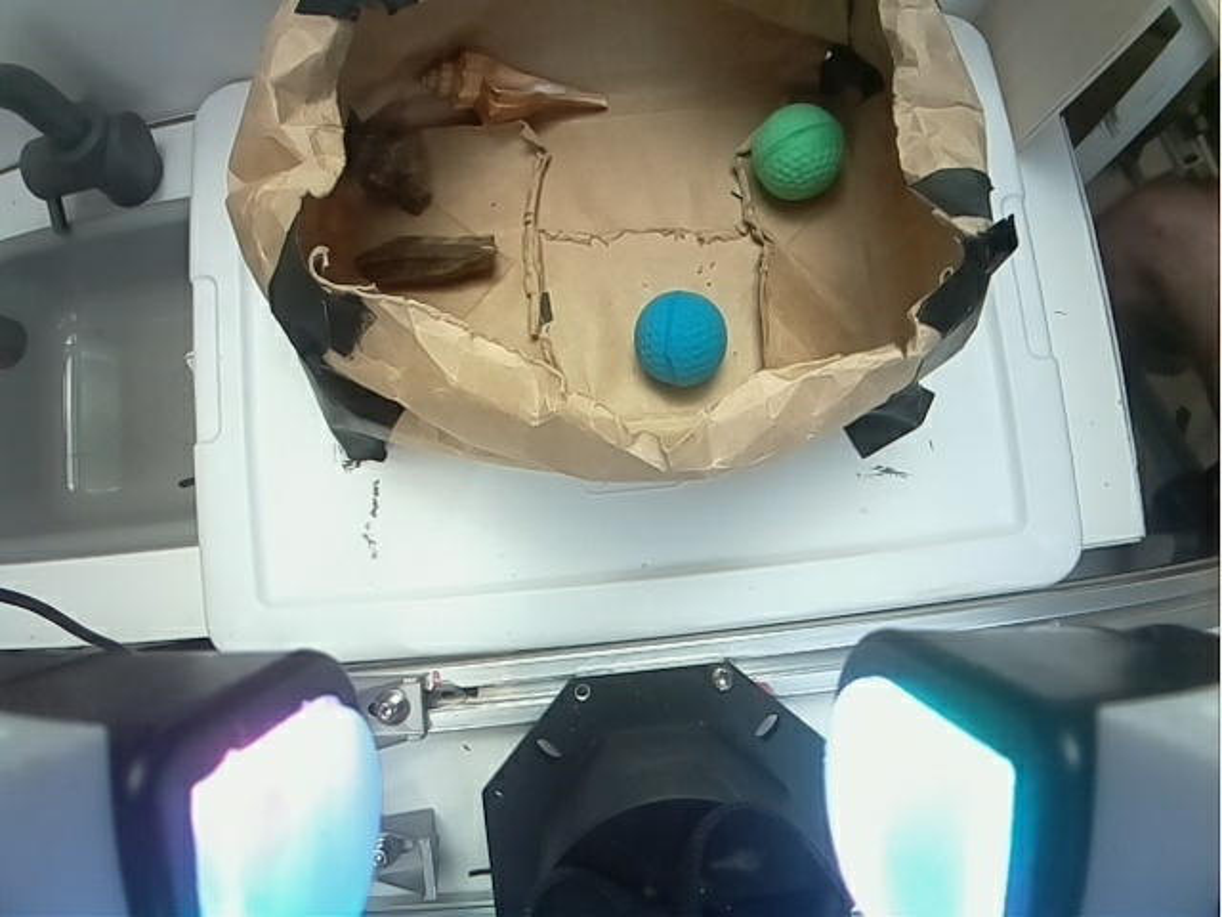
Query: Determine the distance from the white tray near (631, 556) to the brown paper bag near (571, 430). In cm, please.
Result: 13
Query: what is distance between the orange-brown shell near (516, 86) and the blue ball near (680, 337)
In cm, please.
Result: 14
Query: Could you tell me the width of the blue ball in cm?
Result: 4
